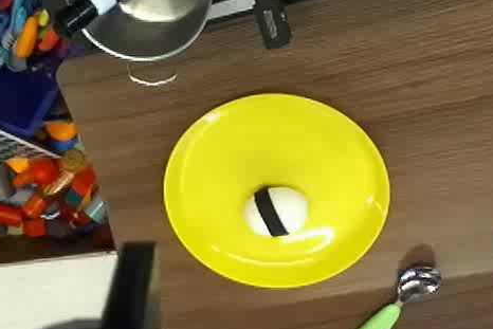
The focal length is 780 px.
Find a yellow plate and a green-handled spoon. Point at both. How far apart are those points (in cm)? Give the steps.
Yellow plate: at (272, 140), depth ≈ 64.3 cm
Green-handled spoon: at (418, 282), depth ≈ 69.5 cm
Difference across the image ≈ 18.3 cm
Depth difference = 69.5 − 64.3 = 5.2 cm
Distance = √(difference across the image² + depth difference²) = √(18.3² + 5.2²) = 19.0 cm
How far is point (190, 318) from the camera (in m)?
0.757
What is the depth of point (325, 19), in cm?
59.3
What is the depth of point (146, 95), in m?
0.639
